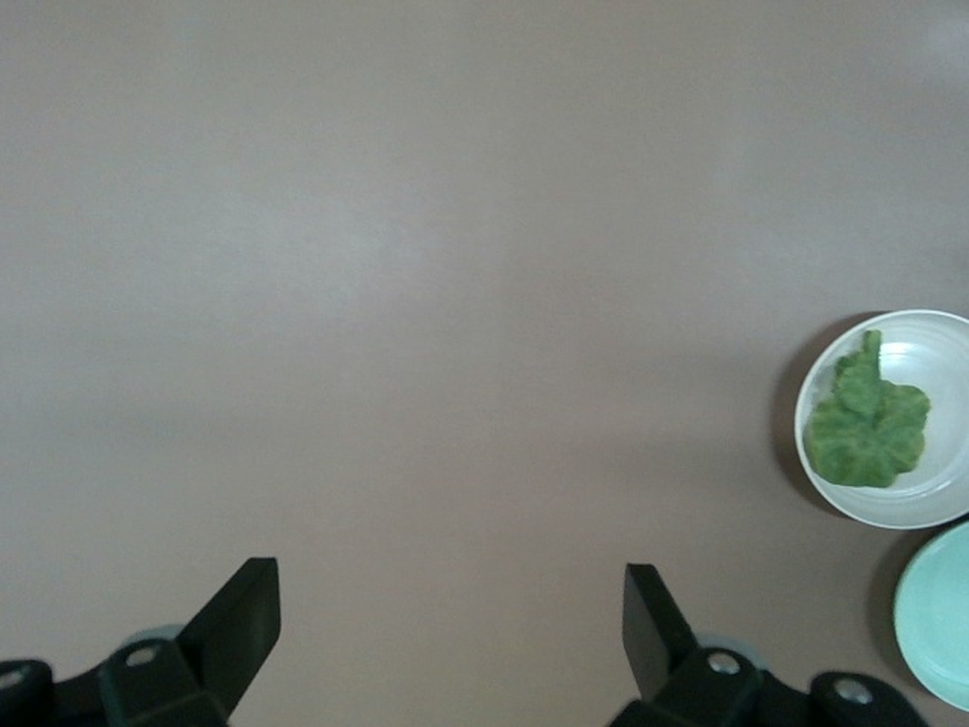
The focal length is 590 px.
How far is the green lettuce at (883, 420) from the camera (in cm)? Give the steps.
True size ≈ 9.5 cm
Edge pixels: (830, 395), (924, 440)
Size in pixels = sqrt((924 - 830)^2 + (440 - 395)^2) = 104 px
Depth = focal length * true size / size in pixels = 590 * 9.5 / 104 = 53.9 cm
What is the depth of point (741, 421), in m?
0.550
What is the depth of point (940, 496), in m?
0.536
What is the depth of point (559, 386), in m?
0.556
